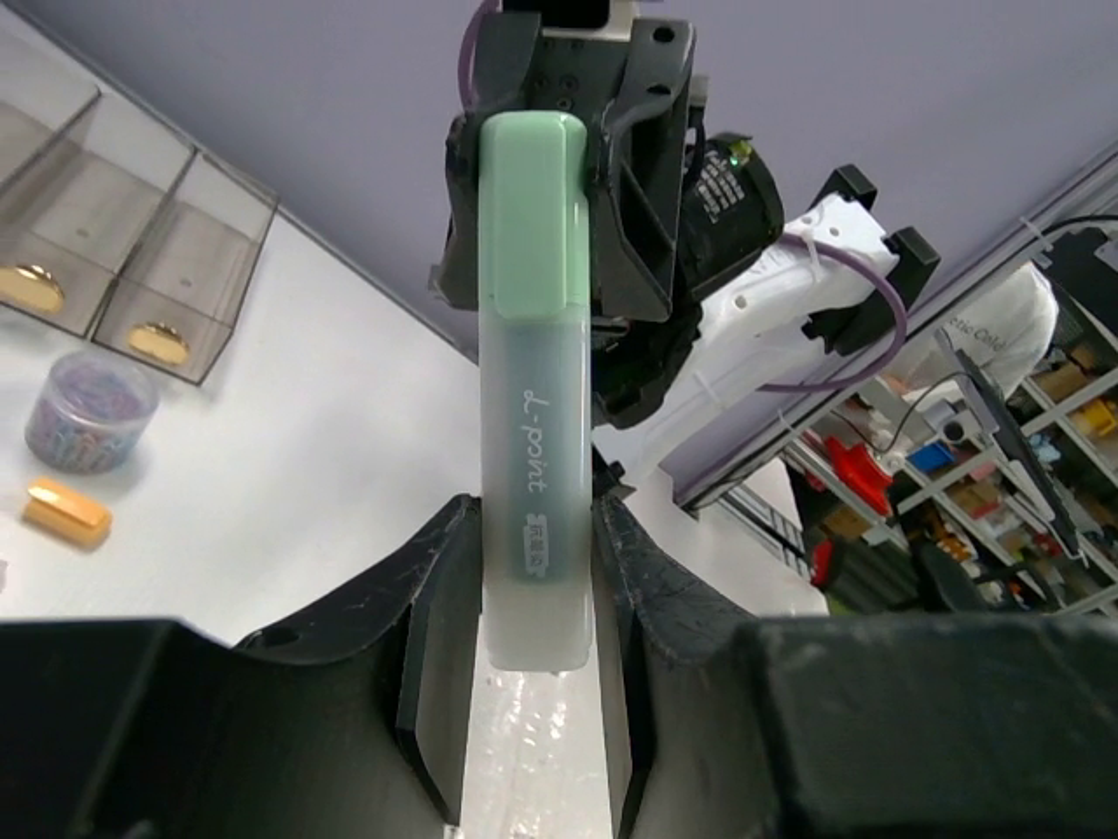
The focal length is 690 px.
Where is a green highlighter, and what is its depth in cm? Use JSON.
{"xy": [533, 222], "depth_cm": 13.8}
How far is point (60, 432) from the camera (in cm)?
39.7
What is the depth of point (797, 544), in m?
1.18
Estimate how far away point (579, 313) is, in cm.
14.1
